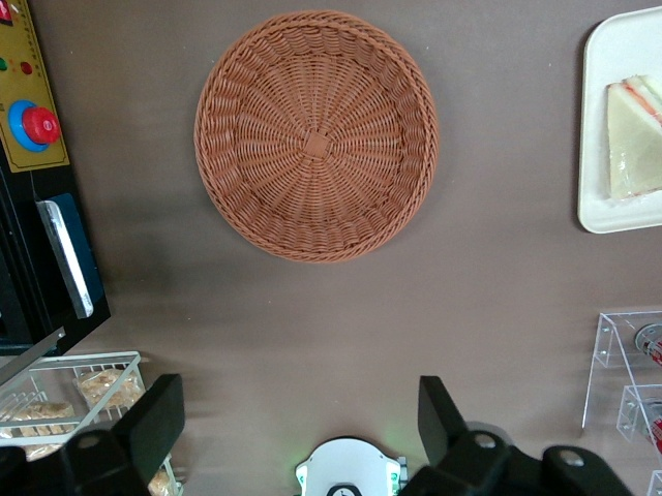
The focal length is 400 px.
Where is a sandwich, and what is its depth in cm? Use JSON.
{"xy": [633, 138], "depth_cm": 47.6}
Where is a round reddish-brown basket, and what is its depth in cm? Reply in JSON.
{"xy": [316, 134], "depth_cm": 51.2}
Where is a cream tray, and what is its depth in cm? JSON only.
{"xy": [622, 52], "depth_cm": 47.6}
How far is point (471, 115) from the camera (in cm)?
51.0
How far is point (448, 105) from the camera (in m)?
0.508
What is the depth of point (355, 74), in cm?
48.5
